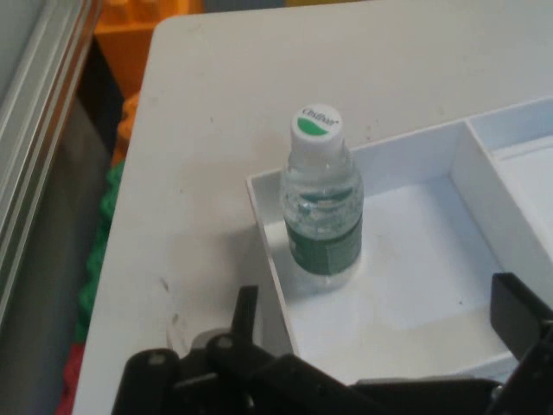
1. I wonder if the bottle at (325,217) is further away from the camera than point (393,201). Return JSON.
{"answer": false}
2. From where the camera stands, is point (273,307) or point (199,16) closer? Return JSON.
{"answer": "point (273,307)"}
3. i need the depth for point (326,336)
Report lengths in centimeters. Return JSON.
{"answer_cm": 42.9}
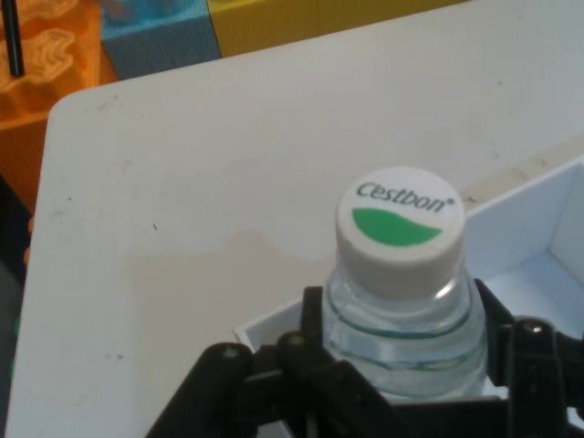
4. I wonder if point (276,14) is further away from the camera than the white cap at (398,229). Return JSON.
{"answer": true}
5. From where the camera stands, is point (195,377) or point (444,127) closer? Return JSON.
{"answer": "point (195,377)"}
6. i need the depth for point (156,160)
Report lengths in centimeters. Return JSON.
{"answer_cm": 43.9}
